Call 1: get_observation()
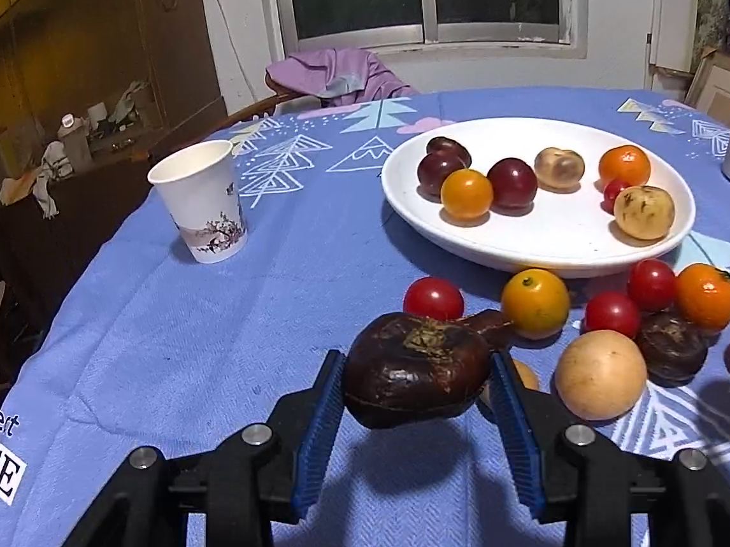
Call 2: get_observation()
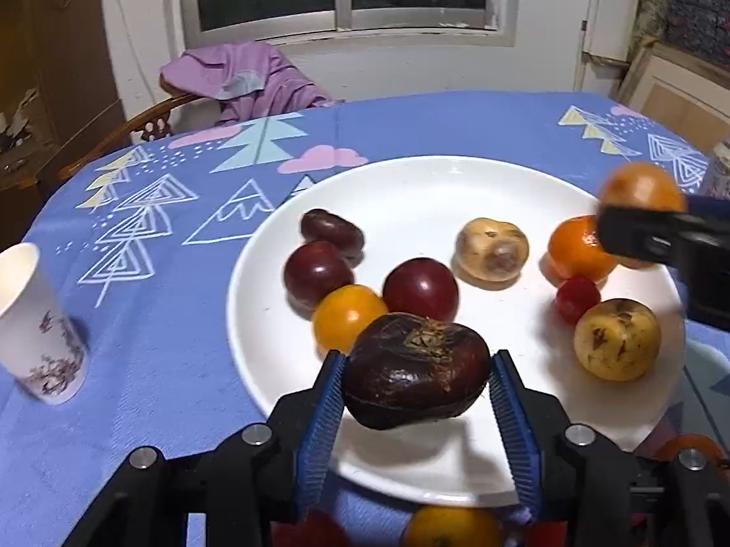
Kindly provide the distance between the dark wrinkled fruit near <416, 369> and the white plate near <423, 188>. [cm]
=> Around 21.2 centimeters.
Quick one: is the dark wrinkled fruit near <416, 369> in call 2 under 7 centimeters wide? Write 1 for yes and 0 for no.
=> 1
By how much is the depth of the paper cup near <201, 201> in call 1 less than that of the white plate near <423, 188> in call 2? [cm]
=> 4.3 centimeters.
